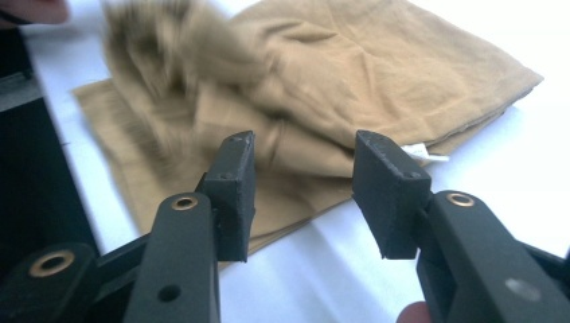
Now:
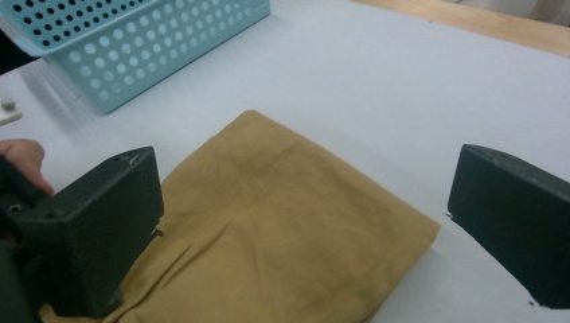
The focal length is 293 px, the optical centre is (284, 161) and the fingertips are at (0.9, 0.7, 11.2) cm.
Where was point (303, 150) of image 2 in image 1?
[401, 2]
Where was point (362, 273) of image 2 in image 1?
[471, 92]
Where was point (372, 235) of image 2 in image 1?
[479, 68]
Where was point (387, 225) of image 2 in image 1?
[498, 59]
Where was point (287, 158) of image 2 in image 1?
[383, 8]
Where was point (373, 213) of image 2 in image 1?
[480, 51]
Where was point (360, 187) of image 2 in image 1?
[464, 36]
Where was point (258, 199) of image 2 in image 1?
[353, 42]
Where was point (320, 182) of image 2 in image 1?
[420, 30]
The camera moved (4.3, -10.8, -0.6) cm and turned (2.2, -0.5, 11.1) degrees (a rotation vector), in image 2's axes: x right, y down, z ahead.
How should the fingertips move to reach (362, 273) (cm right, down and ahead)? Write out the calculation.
Match in image 1: (471, 92)
Lens distortion: small
Corrected for the turn = (471, 92) rotated by (-2.2, 0.5, -11.1) degrees = (457, 69)
Disparity in y = 69 − 273 = -204 px
Pixels from centre = 69 − 161 = -92 px
Depth = (focal length × move down − pixels from centre × move ahead) / disparity = (293 × (-10.8) − (-92) × (-0.6)) / (-204) = (-3164.4 − 55.2) / (-204) = -3219.6 / (-204) = 15.8 cm
Right of the camera = (x − centre x) × depth / focal length = (362 − 284) × 15.8 / 293 = 4.2 cm
Down from the camera = (y − centre y) × depth / focal length = (273 − 161) × 15.8 / 293 = 6.0 cm
From the fingertips = (right, down, depth) − fingertips = (4.2, 6.0, 15.8) − (0.9, 0.7, 11.2) = (3.3, 5.3, 4.6) cm
If I closed now, would that point be between the fingertips? no
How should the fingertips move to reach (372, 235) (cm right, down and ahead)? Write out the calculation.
Match in image 1: (479, 68)
Lens distortion: small
Corrected for the turn = (479, 68) rotated by (-2.2, 0.5, -11.1) degrees = (460, 44)
Disparity in y = 44 − 235 = -191 px
Pixels from centre = 44 − 161 = -117 px
Depth = (focal length × move down − pixels from centre × move ahead) / disparity = (293 × (-10.8) − (-117) × (-0.6)) / (-191) = (-3164.4 − 70.2) / (-191) = -3234.6 / (-191) = 16.9 cm
Right of the camera = (x − centre x) × depth / focal length = (372 − 284) × 16.9 / 293 = 5.1 cm
Down from the camera = (y − centre y) × depth / focal length = (235 − 161) × 16.9 / 293 = 4.3 cm
From the fingertips = (right, down, depth) − fingertips = (5.1, 4.3, 16.9) − (0.9, 0.7, 11.2) = (4.2, 3.6, 5.7) cm
If I closed now, would that point be between the fingertips? no
